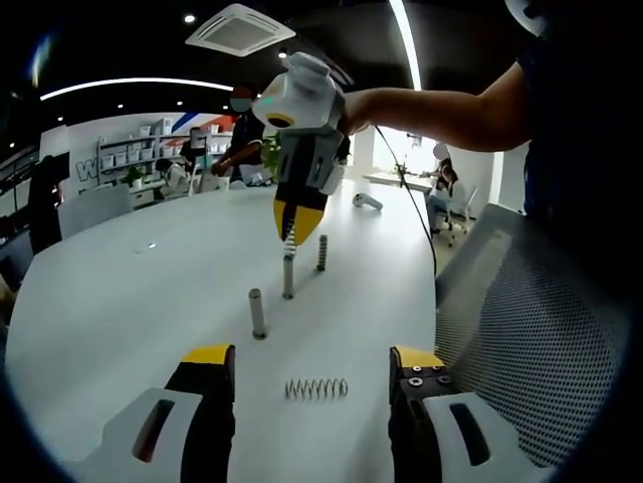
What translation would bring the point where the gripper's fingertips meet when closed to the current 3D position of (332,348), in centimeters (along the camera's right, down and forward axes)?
(1.2, 4.5, 8.8)

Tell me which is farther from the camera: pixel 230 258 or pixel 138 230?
pixel 138 230

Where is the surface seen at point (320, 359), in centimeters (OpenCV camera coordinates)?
(0.4, 10.9, 19.0)

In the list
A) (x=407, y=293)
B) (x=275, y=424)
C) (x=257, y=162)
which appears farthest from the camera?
(x=257, y=162)

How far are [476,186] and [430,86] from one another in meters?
2.374

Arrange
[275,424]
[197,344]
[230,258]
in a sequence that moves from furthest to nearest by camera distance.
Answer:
[230,258] → [197,344] → [275,424]

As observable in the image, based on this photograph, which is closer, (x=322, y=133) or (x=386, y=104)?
(x=322, y=133)

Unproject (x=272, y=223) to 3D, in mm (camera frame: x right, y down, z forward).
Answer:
(-126, -71, 589)

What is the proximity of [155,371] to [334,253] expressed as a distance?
0.364 m

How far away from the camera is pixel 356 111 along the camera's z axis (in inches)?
8.15

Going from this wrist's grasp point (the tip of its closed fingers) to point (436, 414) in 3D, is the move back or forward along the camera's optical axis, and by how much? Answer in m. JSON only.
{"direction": "back", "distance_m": 0.069}

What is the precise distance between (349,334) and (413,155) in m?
4.814

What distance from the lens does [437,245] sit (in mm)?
2812

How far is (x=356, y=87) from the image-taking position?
383.1 centimetres

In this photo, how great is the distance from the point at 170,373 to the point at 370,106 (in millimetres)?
371

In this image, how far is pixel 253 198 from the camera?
3.088 feet

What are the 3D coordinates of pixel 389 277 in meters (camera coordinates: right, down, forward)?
(0.122, 0.048, 0.344)

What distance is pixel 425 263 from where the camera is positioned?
0.398 m

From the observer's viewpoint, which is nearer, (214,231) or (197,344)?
(197,344)

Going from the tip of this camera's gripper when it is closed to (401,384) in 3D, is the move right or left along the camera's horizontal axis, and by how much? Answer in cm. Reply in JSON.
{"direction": "right", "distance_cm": 3.1}

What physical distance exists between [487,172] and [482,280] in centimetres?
505.9

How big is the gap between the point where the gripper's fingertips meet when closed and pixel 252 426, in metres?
0.096

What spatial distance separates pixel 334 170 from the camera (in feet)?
0.661

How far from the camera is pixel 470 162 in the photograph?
358.2 centimetres

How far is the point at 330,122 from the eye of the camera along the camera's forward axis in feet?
0.572

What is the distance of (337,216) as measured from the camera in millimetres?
682

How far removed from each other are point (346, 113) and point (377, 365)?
268 mm
